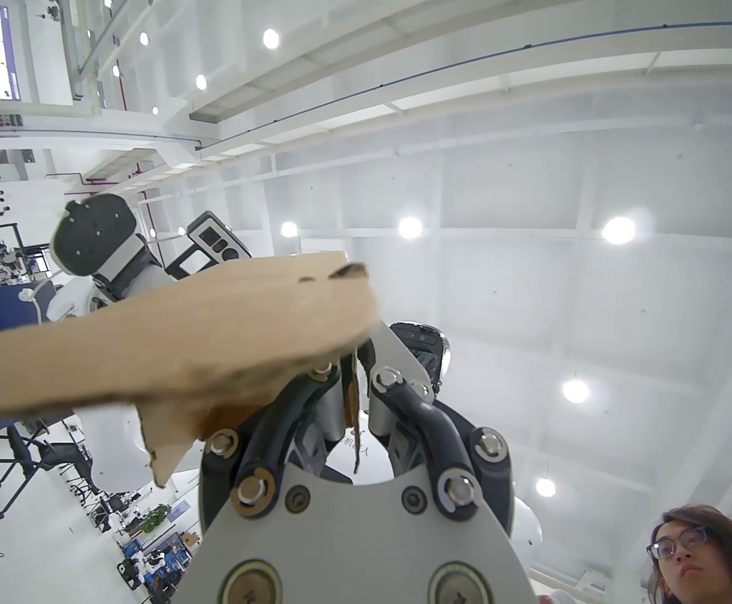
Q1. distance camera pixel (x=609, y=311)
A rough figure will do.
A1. 446 cm

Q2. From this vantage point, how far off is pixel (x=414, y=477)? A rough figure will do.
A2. 6 cm

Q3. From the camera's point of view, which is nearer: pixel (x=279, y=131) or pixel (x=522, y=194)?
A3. pixel (x=522, y=194)

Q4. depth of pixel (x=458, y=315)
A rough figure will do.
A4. 562 cm

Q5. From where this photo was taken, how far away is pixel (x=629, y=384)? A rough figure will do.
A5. 447 cm

